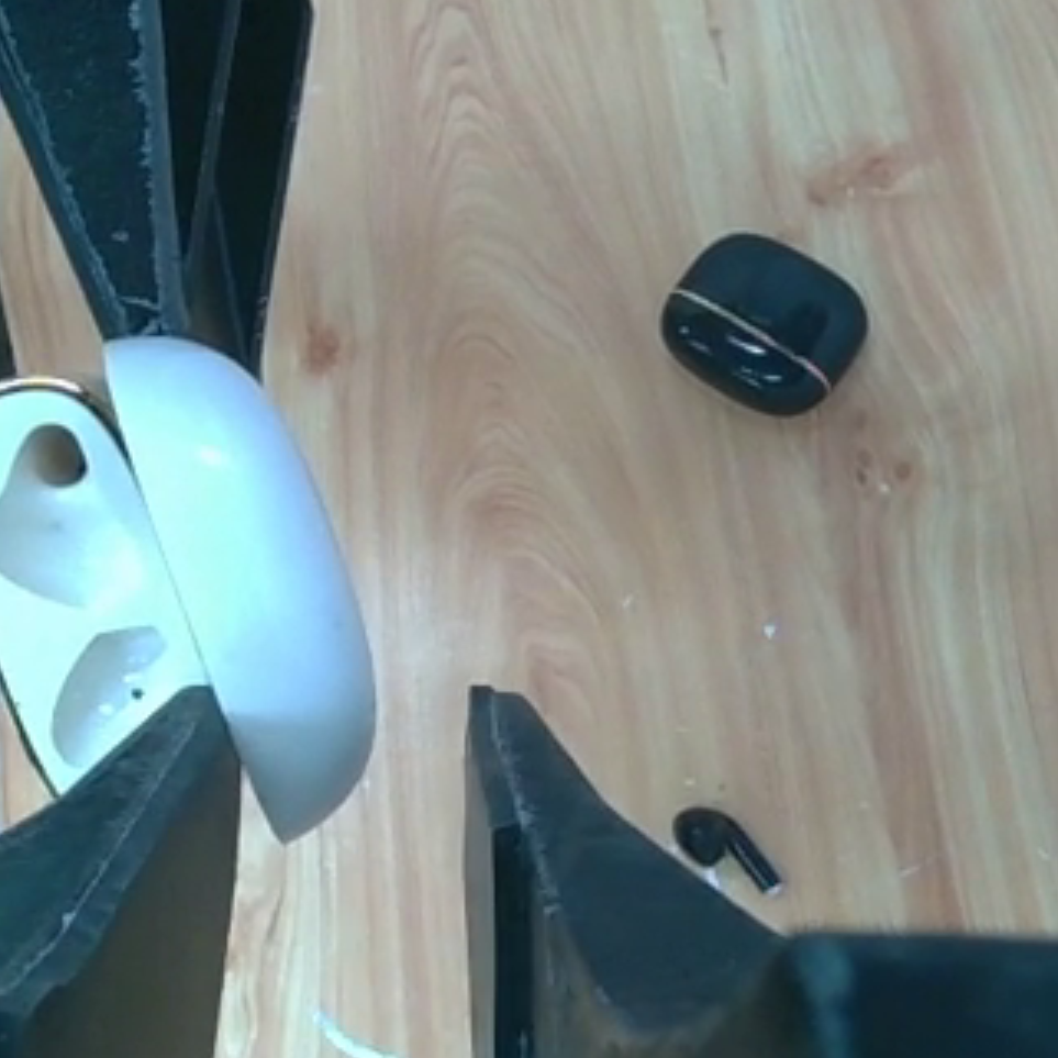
the rounded black earbud at pixel (763,314) grip opening	2.1 inches.
